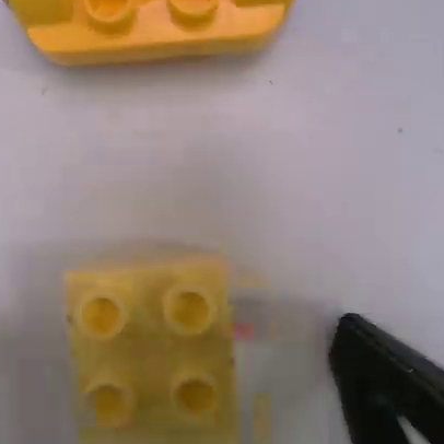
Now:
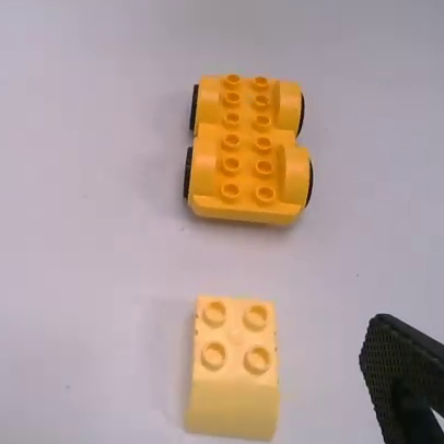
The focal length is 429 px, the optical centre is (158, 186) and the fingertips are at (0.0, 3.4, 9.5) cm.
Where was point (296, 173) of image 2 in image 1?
out of view
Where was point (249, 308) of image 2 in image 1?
[169, 303]
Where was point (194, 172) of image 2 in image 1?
out of view
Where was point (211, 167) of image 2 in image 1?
out of view
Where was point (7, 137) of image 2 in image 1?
out of view
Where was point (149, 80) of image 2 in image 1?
out of view
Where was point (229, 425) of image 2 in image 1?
out of view
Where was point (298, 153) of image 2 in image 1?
out of view
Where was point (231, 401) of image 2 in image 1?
out of view
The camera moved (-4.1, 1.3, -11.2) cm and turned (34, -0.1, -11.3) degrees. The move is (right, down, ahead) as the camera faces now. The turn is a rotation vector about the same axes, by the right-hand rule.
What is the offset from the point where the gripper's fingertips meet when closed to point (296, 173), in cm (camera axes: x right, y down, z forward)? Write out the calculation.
Same point in image 1: out of view, so can't triangulate
Depth ≈ 19.6 cm
Right of the camera = (x − centre x) × depth / focal length = (296 − 158) × 19.6 / 429 = 6.3 cm
Down from the camera = (y − centre y) × depth / focal length = (173 − 186) × 19.6 / 429 = -0.6 cm
From the fingertips = (right, down, depth) − fingertips = (6.3, -0.6, 19.6) − (0.0, 3.4, 9.5) = (6.3, -4.0, 10.1) cm
Would closing now pinch that exact spot? no
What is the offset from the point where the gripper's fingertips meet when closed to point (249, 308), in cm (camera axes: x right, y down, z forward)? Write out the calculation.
Same point in image 1: (169, 303)
Lens distortion: small
Without the rotation = (169, 303) rotated by (-34, 0.1, 11.3) degrees = (107, 681)
Parallax in y = 681 − 308 = 373 px
Pixels from centre = 681 − 186 = 495 px
Depth = (focal length × move down − pixels from centre × move ahead) / parallax = (429 × 1.3 − 495 × (-11.2)) / 373 = (557.7 − (-5544)) / 373 = 6101.7 / 373 = 16.4 cm
Right of the camera = (x − centre x) × depth / focal length = (249 − 158) × 16.4 / 429 = 3.5 cm
Down from the camera = (y − centre y) × depth / focal length = (308 − 186) × 16.4 / 429 = 4.7 cm
From the fingertips = (right, down, depth) − fingertips = (3.5, 4.7, 16.4) − (0.0, 3.4, 9.5) = (3.5, 1.3, 6.9) cm
Would closing now pinch that exact spot? no
